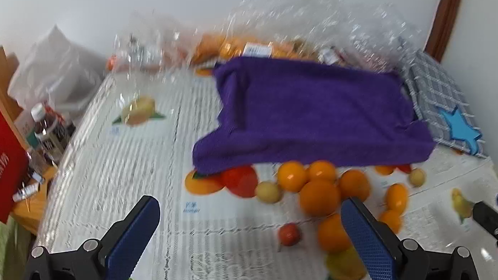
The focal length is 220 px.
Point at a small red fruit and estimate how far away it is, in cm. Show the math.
Pixel: (290, 233)
Opposite edges: (277, 237), (301, 232)
Apparent size = √((301 - 277)² + (237 - 232)²) = 25 px
Actual size ≈ 2.2 cm
Distance = focal length × actual size / apparent size = 220 × 2.2 / 25 = 19.4 cm
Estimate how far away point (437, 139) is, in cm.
30.3
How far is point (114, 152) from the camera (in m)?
0.250
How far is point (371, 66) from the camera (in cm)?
44.1
